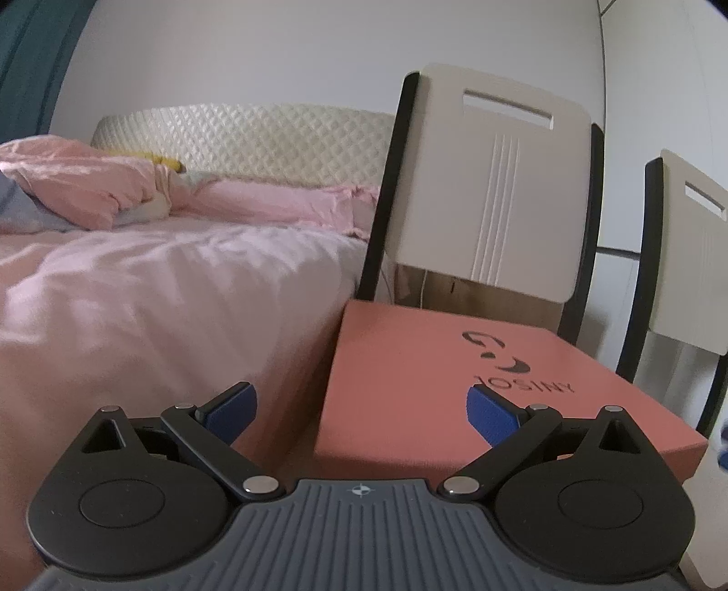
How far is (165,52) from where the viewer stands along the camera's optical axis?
127.3cm

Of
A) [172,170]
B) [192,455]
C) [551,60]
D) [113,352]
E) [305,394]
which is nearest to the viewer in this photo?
[192,455]

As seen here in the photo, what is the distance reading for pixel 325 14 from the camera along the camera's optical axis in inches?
45.22

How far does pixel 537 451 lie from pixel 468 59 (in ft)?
5.090

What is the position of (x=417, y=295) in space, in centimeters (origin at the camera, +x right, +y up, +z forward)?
(17.1, 3.3, 104.2)

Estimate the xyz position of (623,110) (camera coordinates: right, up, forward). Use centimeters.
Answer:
(106.1, 79.3, 89.7)

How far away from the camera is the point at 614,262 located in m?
0.997

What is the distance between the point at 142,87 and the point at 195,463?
7.030 feet

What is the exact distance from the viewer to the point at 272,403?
0.212 meters

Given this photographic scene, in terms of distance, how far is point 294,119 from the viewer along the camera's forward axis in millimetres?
1171

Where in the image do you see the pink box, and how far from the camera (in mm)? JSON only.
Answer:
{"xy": [409, 379], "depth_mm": 219}

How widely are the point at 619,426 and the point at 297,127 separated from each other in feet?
4.443

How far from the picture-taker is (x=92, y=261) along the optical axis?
0.158 meters

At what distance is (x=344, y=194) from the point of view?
0.962 meters

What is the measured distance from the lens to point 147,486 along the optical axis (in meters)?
0.052

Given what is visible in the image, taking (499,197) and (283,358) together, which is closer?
(283,358)

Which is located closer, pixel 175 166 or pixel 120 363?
pixel 120 363

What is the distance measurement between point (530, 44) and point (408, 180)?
133.9cm
